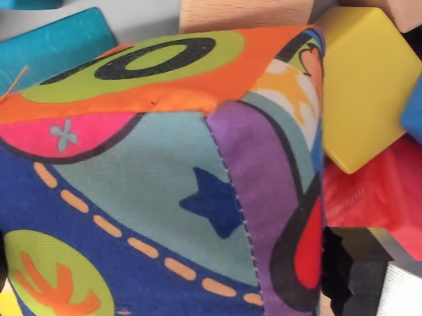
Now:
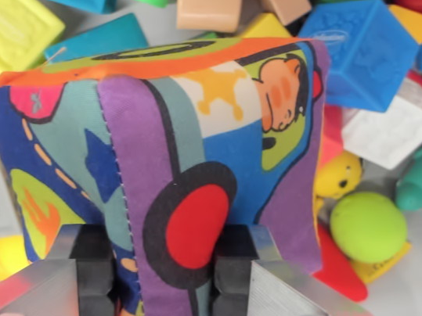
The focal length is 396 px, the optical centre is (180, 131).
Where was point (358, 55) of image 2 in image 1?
out of view
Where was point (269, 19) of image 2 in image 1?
[375, 19]
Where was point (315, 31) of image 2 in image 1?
out of view
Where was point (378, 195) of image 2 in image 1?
out of view
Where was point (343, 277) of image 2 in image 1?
out of view
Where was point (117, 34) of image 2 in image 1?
[65, 49]
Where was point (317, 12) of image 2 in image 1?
out of view
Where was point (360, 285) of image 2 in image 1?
out of view
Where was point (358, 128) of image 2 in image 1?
out of view
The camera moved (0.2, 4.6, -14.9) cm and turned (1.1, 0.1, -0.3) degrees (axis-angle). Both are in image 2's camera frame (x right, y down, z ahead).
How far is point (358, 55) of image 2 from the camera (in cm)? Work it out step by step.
Same point in image 1: out of view, so can't triangulate
Estimated depth ≈ 24.7 cm
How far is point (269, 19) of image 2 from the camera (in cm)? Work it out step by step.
Same point in image 1: (375, 19)
Lens distortion: small
With the camera's turn undone = (375, 19) rotated by (-1.1, -0.1, 0.3) degrees = (374, 28)
Disparity in x = 374 - 269 = 105 px
Pixels from centre = 374 - 180 = 194 px
Depth = (focal length * move right - pixels from centre * move ahead) / disparity = (396 * 0.2 - 194 * (-14.9)) / 105 = (79.2 - (-2890.6)) / 105 = 2969.8 / 105 = 28.3 cm
